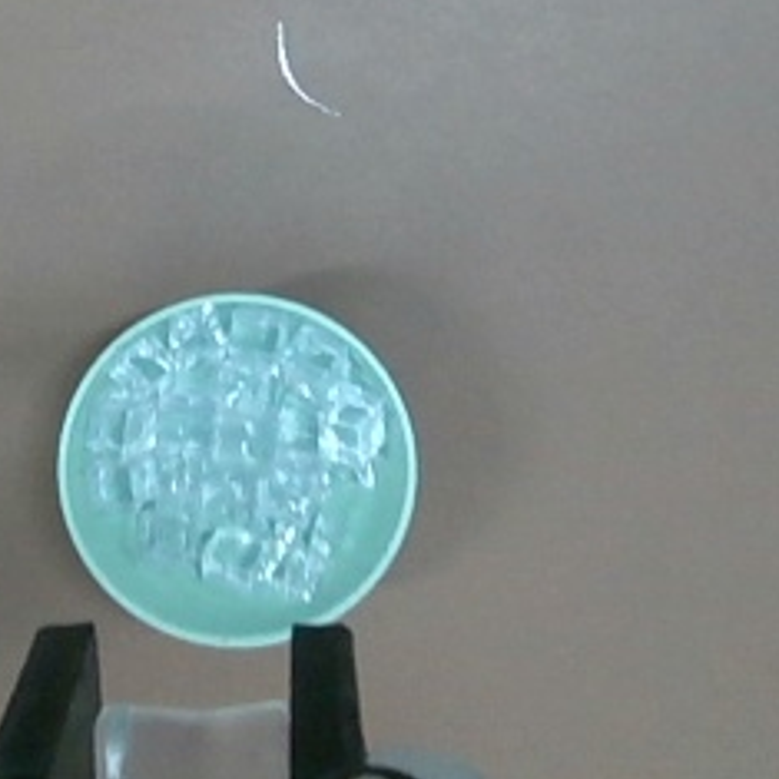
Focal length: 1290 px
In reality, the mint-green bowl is 5.3 inches wide.
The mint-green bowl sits 19.4 inches from the camera.
